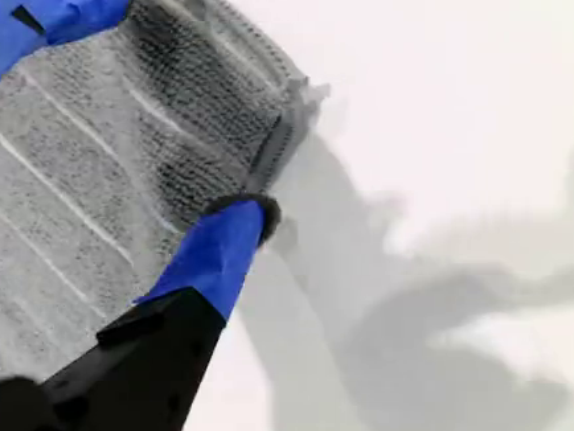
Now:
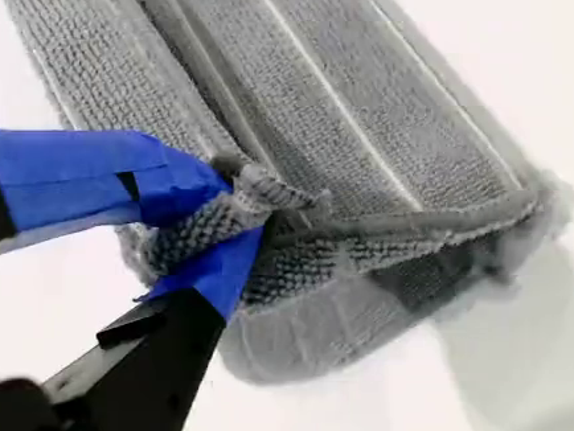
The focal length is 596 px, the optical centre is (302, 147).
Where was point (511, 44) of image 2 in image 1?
out of view
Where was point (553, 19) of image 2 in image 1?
out of view
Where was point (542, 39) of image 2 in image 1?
out of view
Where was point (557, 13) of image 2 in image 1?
out of view
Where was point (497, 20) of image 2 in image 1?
out of view
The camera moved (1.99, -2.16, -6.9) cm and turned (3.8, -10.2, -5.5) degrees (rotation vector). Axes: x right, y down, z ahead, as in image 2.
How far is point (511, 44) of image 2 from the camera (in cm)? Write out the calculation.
In image 1: out of view, so can't triangulate
Depth by eye ~ 17.4 cm
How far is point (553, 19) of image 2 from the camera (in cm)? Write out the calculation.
In image 1: out of view, so can't triangulate
Depth by eye ~ 16.5 cm
